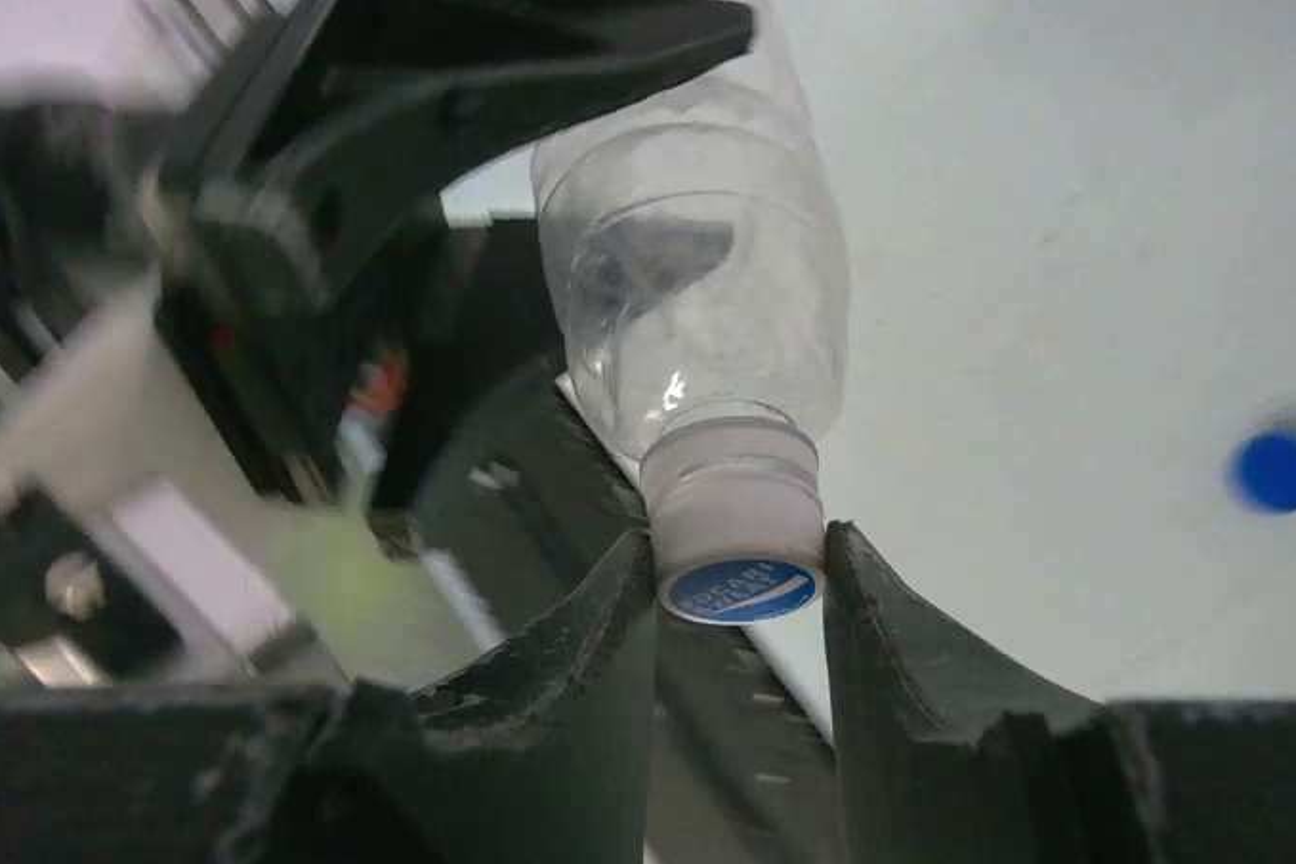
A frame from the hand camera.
Which direction, left or right, must x grow across the image so that the blue cap @ (1281, 468) gets a smaller x than the white bottle cap @ (730, 470)?
Answer:
left
Which horizontal direction in the image must a gripper holding the white bottle cap @ (730, 470) go to deliver it to the blue cap @ (1281, 468), left or right?
Answer:
right
Someone says the white bottle cap @ (730, 470) is farther from the camera than the blue cap @ (1281, 468). Are they right?
Answer:
no
If an ultrasonic sensor beside the lens pinged both, which echo would return last: the blue cap @ (1281, 468) or the white bottle cap @ (730, 470)?
Answer:
the blue cap
